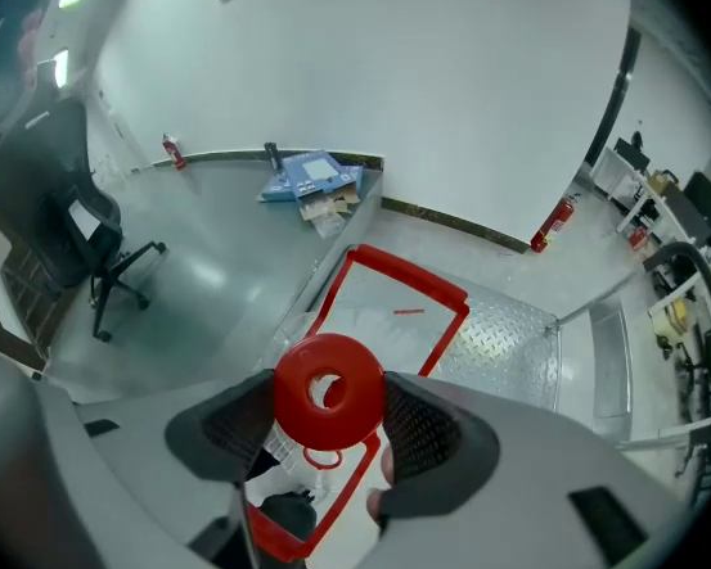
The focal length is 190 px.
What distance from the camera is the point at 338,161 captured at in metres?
1.123

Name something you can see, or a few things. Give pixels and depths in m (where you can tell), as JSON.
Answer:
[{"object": "red cap", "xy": [328, 388]}, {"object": "cart deck", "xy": [509, 330], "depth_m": 0.645}]

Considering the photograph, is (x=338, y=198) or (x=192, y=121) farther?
(x=192, y=121)

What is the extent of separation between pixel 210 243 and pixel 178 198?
35.99 inches

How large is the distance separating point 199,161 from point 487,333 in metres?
2.779

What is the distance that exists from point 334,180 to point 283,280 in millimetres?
532

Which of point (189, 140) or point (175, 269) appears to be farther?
point (189, 140)

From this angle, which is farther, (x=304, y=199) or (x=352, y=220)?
(x=352, y=220)

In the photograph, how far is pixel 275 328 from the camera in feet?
1.980

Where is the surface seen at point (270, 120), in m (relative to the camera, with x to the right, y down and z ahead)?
(-0.553, -1.123, 0.998)

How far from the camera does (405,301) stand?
760 millimetres

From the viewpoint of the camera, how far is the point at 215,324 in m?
0.606

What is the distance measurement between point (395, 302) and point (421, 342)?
180mm

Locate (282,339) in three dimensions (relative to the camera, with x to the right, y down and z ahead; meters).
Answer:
(-0.259, 0.200, 0.653)

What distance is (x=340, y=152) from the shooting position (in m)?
1.074

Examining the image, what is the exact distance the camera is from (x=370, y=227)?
1239 millimetres

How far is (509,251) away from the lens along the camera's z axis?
1.139 m

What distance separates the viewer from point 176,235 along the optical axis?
0.882 metres
